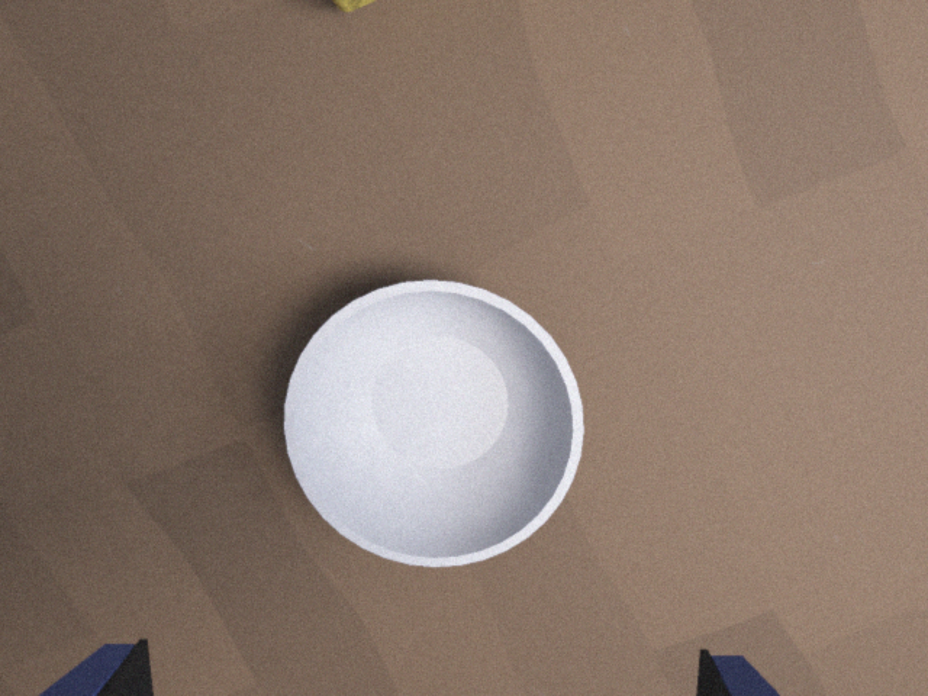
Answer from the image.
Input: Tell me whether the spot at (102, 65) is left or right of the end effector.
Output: Left
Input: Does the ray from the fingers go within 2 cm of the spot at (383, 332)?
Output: No
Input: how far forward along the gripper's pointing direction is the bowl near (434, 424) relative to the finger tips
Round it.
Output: 13 cm
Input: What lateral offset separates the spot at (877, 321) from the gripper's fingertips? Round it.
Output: 14 cm to the right
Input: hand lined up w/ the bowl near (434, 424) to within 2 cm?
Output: Yes
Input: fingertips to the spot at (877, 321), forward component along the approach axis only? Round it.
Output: 13 cm
